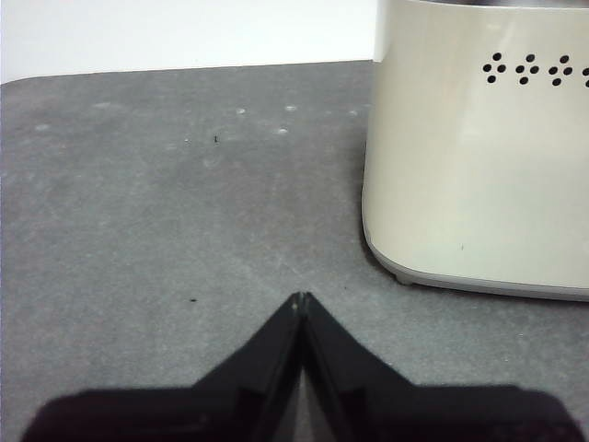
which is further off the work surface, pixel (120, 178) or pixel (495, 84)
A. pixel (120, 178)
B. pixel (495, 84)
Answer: B
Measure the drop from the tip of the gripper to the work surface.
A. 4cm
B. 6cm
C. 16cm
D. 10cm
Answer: D
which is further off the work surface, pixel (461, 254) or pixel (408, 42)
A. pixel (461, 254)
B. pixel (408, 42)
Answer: B
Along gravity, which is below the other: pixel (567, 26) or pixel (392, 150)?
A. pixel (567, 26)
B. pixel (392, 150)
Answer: B
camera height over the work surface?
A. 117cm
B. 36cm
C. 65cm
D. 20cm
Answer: D
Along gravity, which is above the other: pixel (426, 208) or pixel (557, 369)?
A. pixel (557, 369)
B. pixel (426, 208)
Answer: B
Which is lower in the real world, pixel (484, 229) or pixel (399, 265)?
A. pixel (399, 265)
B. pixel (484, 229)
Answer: A
